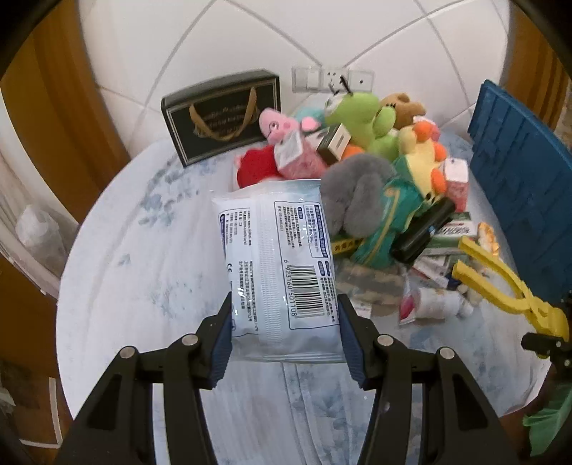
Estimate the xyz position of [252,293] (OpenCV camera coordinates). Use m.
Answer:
(-0.018, 0.027, 0.114)

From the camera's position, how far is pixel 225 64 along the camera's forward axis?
1.471 feet

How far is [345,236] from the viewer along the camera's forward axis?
0.991 ft

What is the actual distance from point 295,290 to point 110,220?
0.53m

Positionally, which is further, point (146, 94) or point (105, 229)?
point (146, 94)

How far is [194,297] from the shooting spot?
0.31 meters

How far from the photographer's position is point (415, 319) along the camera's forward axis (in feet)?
0.88

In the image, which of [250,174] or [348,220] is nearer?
[348,220]

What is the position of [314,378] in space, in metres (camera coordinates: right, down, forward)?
(0.036, 0.176, 0.245)

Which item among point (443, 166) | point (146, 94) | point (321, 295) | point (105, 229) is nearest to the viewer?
point (321, 295)

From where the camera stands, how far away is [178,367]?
0.198 feet

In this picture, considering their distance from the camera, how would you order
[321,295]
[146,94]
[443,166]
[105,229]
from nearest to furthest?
[321,295]
[443,166]
[105,229]
[146,94]

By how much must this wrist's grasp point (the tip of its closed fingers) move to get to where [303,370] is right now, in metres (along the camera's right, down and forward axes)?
(0.023, 0.131, 0.121)

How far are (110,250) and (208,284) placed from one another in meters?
0.26

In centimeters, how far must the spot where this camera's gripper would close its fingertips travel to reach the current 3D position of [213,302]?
21.4

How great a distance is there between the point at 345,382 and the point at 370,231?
201mm

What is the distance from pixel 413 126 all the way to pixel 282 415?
0.47 metres

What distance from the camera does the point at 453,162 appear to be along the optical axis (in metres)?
0.32

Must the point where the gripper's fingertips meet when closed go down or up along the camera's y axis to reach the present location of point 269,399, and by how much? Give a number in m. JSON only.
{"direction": "down", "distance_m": 0.165}

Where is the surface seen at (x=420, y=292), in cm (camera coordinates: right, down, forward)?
(18.7, 6.9, 26.1)

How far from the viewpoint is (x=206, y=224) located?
39.0 cm

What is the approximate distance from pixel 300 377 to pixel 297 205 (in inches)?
8.82

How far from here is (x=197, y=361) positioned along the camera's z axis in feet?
0.23

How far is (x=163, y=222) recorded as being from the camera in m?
0.40

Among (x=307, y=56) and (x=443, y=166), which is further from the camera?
(x=307, y=56)

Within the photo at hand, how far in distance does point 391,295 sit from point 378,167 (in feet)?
0.57

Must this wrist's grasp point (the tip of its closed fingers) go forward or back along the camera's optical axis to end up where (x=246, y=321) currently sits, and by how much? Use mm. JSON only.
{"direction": "back", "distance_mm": 25}
